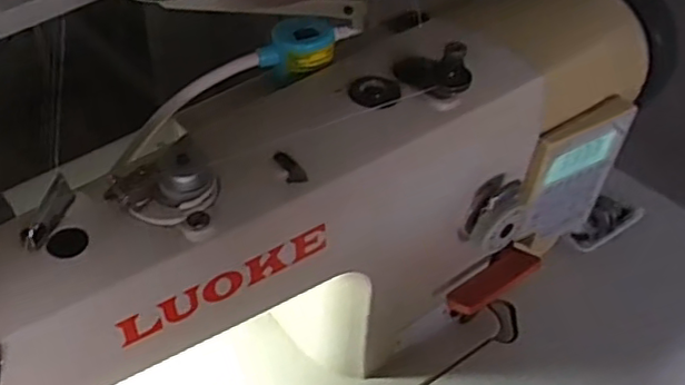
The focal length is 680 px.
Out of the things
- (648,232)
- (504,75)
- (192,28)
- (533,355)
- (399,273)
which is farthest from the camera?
(192,28)

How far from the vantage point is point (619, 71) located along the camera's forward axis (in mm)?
530

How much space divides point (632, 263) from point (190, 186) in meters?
0.463

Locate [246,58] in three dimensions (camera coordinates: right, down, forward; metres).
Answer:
(-0.065, -0.088, 0.457)

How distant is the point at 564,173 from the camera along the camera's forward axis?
0.521 metres

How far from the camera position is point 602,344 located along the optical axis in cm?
58.6

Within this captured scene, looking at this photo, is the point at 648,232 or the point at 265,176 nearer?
the point at 265,176

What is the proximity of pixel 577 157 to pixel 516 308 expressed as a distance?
0.142 meters

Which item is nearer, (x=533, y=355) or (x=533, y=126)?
(x=533, y=126)

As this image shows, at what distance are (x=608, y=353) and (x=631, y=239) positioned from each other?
137 mm

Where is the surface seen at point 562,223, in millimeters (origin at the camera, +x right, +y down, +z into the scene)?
(163, 26, 574)

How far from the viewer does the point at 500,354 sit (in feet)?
1.854

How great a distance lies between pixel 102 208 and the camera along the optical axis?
0.340 m

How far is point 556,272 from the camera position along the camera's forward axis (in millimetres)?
627

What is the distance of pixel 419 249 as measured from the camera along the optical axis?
49.6 cm

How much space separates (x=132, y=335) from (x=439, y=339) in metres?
0.292

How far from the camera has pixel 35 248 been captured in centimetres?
31.3

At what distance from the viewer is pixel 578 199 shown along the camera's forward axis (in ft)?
1.853

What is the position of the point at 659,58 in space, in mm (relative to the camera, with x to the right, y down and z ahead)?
(214, -90, 545)

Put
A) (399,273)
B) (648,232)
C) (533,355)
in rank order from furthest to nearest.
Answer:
(648,232), (533,355), (399,273)

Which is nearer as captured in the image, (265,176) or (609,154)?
(265,176)

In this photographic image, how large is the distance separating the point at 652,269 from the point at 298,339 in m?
0.323

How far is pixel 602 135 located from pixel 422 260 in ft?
0.484
